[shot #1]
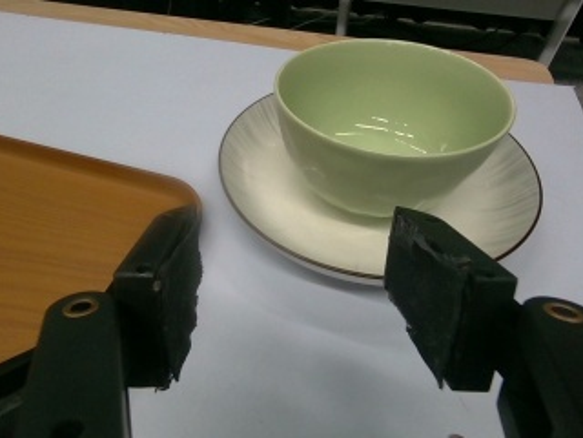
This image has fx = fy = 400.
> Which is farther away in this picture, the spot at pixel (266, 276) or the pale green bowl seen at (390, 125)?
the pale green bowl seen at (390, 125)
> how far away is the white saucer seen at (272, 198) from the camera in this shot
about 24.0 cm
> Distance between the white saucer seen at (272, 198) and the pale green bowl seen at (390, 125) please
about 9.7 cm
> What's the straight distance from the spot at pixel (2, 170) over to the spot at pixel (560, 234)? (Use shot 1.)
about 36.2 cm
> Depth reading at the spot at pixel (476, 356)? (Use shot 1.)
about 7.5 cm
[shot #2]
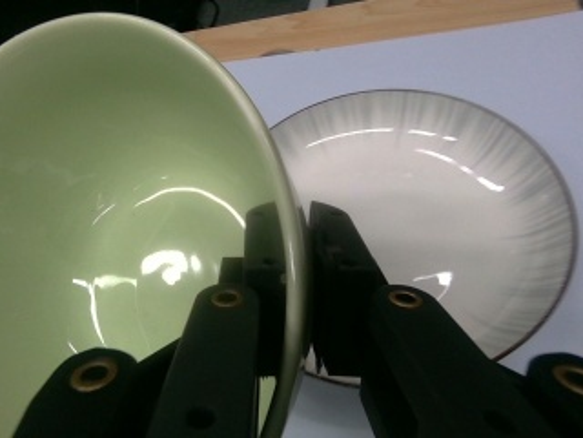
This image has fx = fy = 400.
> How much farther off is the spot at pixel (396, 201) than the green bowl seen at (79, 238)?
about 7.0 cm
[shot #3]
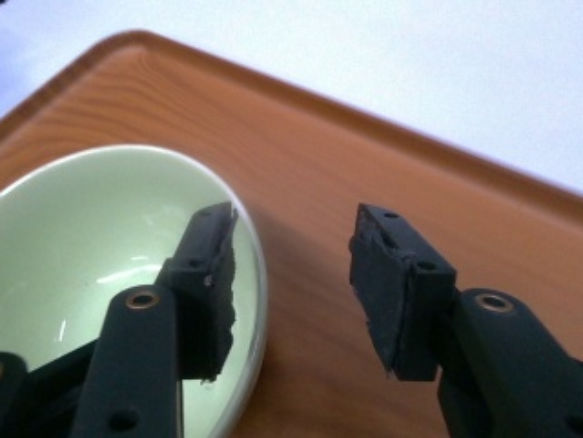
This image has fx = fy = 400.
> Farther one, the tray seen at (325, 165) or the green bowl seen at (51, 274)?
the tray
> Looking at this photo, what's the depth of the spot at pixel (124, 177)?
about 16.9 cm
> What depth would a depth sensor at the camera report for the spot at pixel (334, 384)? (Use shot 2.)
about 19.9 cm
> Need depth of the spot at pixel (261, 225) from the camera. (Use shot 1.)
about 21.9 cm
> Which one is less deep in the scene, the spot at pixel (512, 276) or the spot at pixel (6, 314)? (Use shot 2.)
the spot at pixel (6, 314)
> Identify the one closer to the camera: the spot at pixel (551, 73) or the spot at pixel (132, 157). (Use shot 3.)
the spot at pixel (132, 157)
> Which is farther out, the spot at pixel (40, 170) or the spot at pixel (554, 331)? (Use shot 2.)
the spot at pixel (554, 331)
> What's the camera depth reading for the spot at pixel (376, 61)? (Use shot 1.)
about 25.8 cm
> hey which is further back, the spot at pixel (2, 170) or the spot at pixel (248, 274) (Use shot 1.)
the spot at pixel (2, 170)
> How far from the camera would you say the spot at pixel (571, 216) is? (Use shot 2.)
about 19.2 cm
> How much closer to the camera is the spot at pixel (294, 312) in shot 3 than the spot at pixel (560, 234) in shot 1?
7.5 cm
